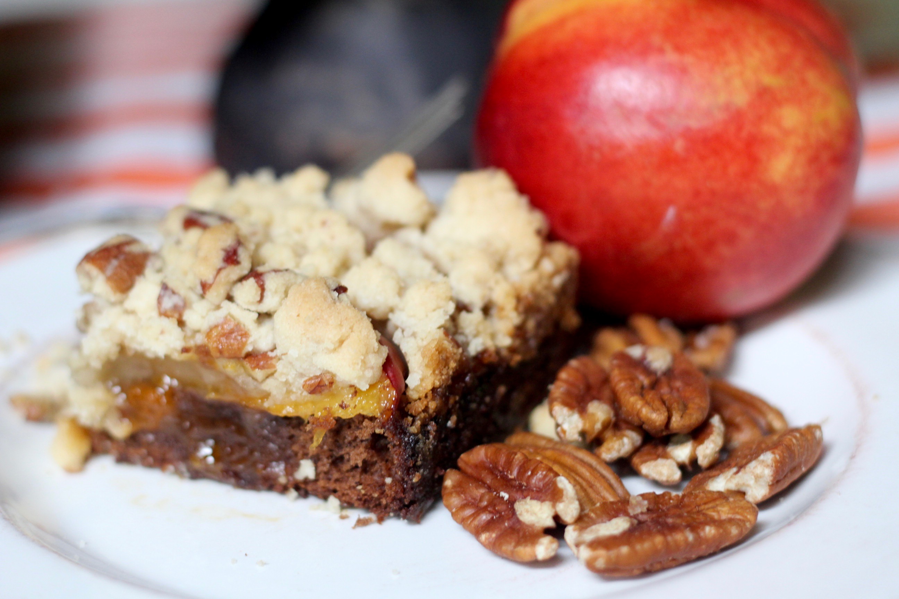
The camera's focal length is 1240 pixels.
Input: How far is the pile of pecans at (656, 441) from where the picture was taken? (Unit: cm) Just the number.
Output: 20.1
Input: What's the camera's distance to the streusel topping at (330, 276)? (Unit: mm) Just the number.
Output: 202
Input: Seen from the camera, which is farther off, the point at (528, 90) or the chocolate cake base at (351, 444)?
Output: point at (528, 90)
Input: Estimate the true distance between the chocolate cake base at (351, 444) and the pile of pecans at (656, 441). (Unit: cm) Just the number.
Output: 4.9
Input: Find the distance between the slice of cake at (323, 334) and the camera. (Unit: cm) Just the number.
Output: 18.6
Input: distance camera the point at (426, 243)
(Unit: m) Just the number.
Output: 0.216
